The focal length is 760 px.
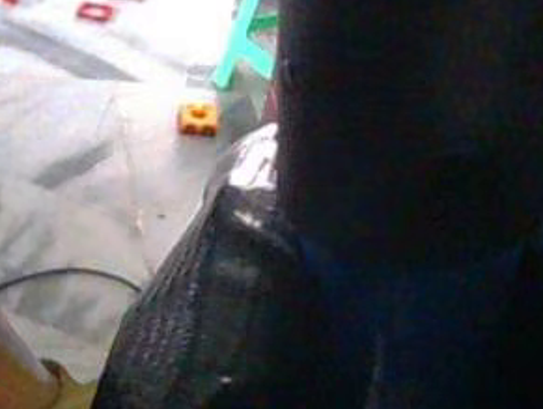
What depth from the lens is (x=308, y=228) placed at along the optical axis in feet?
0.218

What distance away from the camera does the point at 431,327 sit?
0.068 meters

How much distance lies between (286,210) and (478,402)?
2.7cm

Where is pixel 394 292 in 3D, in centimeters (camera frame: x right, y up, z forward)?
(1.1, -0.7, 6.6)

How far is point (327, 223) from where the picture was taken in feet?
0.212

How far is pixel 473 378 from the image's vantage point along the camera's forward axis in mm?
73

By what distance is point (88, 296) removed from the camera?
3.602ft

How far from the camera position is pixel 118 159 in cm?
131.8

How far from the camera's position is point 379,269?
2.55 inches

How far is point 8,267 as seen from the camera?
110.7cm

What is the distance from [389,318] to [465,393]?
0.013 m

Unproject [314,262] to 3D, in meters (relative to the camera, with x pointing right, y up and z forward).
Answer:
(0.004, -0.005, 0.068)

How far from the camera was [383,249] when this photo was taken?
0.064 meters

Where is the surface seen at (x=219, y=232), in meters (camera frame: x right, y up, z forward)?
(-0.004, -0.002, 0.067)
